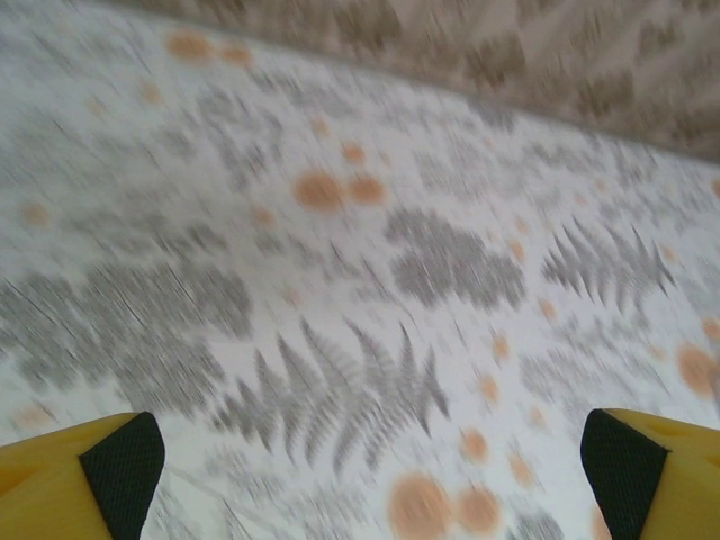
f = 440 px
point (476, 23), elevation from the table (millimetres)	58
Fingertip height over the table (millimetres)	192
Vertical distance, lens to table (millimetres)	287
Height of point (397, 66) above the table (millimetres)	0
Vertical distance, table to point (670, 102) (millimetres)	39
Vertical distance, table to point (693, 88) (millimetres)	61
